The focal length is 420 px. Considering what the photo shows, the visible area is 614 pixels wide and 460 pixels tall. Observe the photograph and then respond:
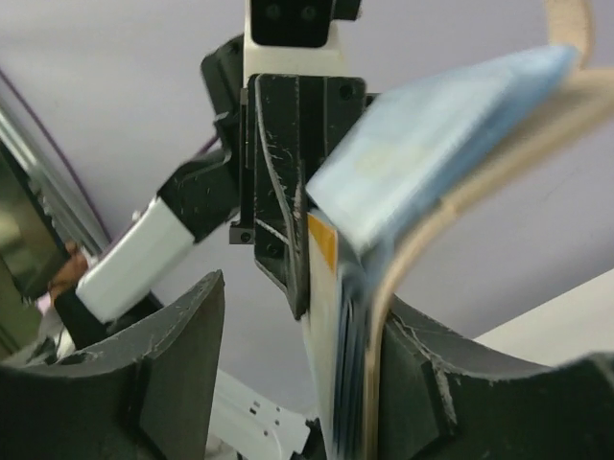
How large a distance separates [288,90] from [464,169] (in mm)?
131

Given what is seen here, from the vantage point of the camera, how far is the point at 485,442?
5.5cm

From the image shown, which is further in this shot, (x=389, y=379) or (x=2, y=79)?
(x=2, y=79)

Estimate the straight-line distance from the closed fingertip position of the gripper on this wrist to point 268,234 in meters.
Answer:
0.074

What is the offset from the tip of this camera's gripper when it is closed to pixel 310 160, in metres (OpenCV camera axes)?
(0.008, -0.051, 0.051)

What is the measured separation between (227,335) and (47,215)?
37.5 centimetres

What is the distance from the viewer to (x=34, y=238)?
25.38 inches

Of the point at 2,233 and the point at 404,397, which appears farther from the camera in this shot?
the point at 2,233

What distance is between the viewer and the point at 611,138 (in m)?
0.645

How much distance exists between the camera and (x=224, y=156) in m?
0.312

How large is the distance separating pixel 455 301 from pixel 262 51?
61.7 centimetres

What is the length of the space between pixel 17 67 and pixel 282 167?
753 mm

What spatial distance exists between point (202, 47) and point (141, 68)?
0.369 ft

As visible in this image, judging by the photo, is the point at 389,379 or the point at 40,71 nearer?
the point at 389,379

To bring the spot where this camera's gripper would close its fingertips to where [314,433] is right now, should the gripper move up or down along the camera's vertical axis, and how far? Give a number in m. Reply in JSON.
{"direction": "down", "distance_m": 0.212}

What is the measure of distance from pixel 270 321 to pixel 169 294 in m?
0.200

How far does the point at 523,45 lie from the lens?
624mm

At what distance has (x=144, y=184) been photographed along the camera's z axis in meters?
0.729

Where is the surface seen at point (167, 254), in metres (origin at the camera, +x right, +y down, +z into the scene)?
(-0.127, 0.022, 0.372)

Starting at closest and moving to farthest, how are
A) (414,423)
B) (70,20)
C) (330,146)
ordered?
(414,423) → (330,146) → (70,20)

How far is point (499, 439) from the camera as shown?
5.2 cm

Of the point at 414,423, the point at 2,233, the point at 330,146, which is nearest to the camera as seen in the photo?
the point at 414,423

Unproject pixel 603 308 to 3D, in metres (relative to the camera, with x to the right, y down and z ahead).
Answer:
(0.418, 0.110, 0.595)

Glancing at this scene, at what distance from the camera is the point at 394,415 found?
0.089 m

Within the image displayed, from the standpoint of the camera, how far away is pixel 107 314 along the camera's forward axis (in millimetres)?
422

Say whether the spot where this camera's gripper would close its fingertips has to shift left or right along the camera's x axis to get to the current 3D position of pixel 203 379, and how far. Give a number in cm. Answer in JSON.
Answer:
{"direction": "left", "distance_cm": 2.1}

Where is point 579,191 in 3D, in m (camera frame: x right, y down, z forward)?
(0.432, -0.062, 0.668)
